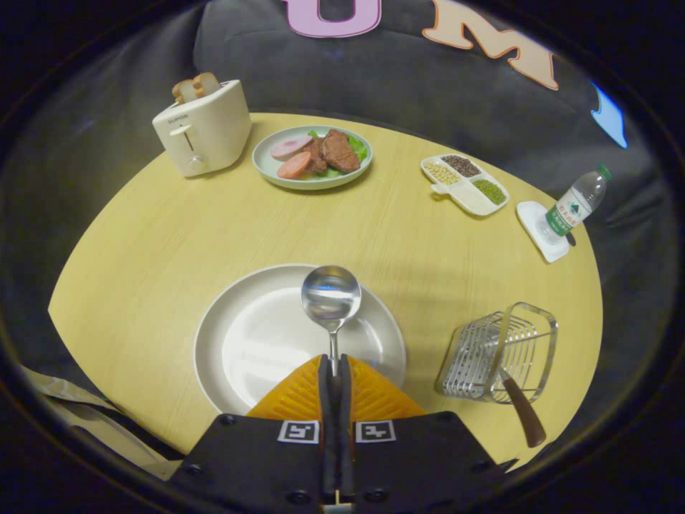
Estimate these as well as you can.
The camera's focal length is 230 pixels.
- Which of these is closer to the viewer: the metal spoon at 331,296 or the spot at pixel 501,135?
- the metal spoon at 331,296
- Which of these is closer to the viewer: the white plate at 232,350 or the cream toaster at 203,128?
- the white plate
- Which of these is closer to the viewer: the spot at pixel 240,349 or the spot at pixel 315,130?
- the spot at pixel 240,349
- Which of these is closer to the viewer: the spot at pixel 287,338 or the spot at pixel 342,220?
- the spot at pixel 287,338
